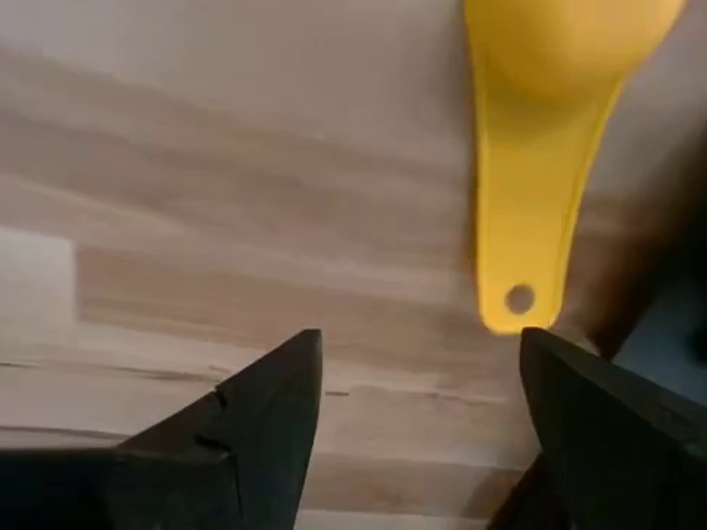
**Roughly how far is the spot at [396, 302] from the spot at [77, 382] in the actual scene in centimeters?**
The distance from the spot at [396, 302] to the spot at [77, 382] is 12.3 cm.

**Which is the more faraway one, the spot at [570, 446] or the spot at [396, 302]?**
Given the spot at [570, 446] and the spot at [396, 302], the farther one from the lens is the spot at [396, 302].

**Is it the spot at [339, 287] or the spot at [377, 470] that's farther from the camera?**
Between the spot at [377, 470] and the spot at [339, 287], the one that lies farther from the camera is the spot at [377, 470].

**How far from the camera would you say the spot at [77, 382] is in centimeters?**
The camera depth at the spot at [77, 382] is 18.3 cm.

